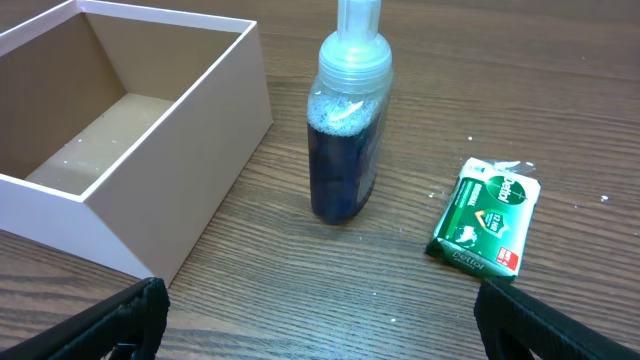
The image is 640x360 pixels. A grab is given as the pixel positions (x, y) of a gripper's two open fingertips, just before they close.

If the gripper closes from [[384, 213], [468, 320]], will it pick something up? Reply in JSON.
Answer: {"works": false, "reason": "slips"}

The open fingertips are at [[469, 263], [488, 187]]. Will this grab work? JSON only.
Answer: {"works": false, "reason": "too_narrow"}

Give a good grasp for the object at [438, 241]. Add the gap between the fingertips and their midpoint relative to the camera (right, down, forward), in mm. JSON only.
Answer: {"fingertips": [[431, 201], [533, 245]], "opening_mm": 76, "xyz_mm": [124, 33, 245]}

